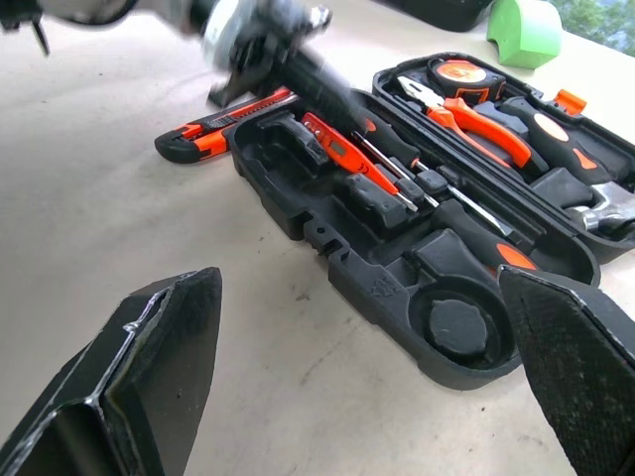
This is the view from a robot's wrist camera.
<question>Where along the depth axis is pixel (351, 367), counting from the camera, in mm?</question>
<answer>210 millimetres.</answer>
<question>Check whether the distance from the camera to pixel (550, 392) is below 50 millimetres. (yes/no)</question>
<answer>No.</answer>
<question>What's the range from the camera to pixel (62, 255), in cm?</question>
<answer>23.9 centimetres.</answer>
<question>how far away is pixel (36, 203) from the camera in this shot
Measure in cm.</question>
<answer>26.3 centimetres.</answer>
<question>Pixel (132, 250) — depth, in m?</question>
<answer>0.246 metres.</answer>
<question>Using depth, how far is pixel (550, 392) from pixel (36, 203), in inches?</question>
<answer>12.0 inches.</answer>
